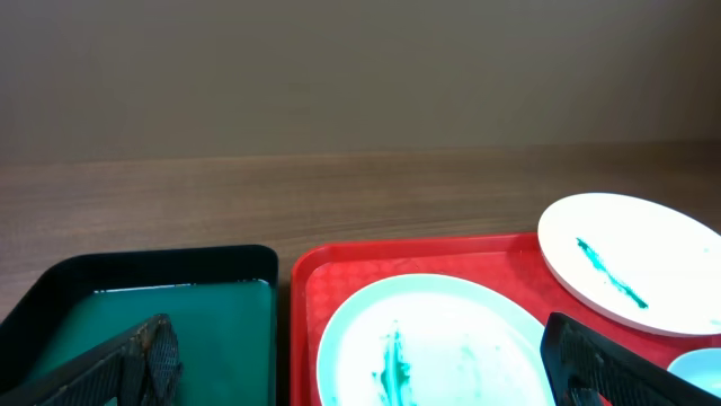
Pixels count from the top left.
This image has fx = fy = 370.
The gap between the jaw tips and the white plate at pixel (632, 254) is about 423 millimeters.
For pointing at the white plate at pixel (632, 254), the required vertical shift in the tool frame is down.
